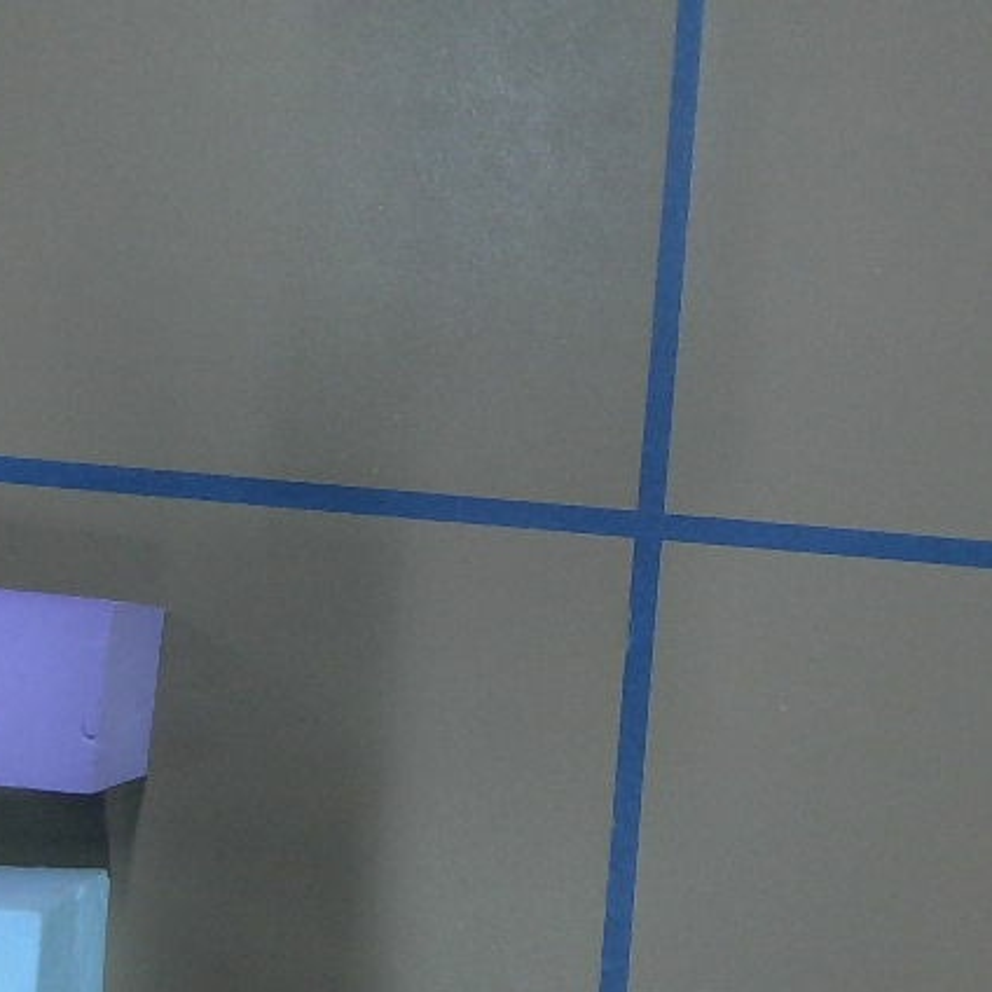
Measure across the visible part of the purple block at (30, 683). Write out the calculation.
Physical size ~ 6.0 cm
Edge pixels: (20, 788), (40, 595)
Size in the image = sqrt((40 - 20)**2 + (788 - 595)**2) = 194 px
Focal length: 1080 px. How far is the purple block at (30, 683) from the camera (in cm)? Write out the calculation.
Distance = focal length * physical size / size in the image = 1080 * 6.0 / 194 = 33.4 cm
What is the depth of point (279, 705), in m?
0.395
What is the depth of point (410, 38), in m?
0.417
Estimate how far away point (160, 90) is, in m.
0.416
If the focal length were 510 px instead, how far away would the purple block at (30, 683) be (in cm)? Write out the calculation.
Distance = focal length * physical size / size in the image = 510 * 6.0 / 194 = 15.8 cm
